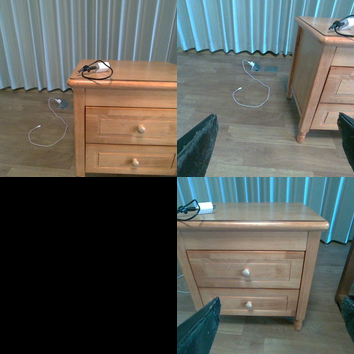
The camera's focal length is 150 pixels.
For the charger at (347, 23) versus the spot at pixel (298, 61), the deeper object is the spot at pixel (298, 61).
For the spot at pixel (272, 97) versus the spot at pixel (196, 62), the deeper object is the spot at pixel (196, 62).
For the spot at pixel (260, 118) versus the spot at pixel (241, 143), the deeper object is the spot at pixel (260, 118).
